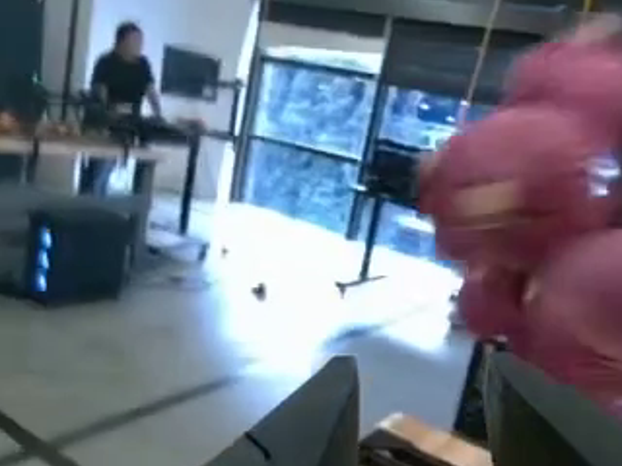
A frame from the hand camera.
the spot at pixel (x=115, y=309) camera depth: 3585mm
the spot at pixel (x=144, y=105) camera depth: 4295mm
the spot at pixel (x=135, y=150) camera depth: 3880mm
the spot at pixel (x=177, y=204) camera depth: 5021mm
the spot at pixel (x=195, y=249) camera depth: 4783mm
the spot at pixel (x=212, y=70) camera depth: 4599mm
